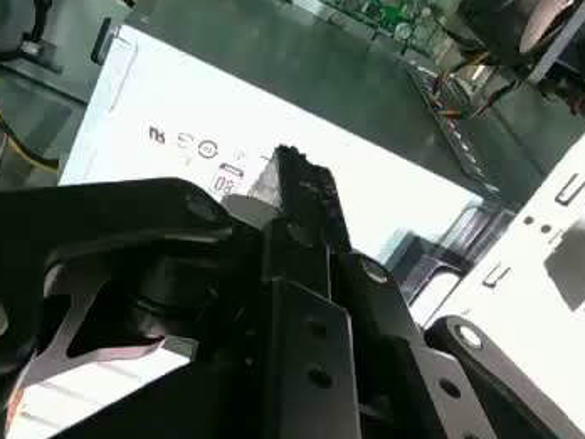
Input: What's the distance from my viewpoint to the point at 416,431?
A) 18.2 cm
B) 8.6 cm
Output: B
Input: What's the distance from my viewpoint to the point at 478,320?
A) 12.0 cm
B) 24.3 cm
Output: B
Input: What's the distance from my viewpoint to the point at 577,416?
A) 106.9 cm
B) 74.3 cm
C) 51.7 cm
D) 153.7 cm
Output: C
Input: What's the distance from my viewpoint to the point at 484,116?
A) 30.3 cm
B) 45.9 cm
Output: A
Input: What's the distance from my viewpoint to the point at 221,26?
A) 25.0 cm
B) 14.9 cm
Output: A
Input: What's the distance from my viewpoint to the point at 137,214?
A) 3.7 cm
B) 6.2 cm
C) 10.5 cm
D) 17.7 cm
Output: C
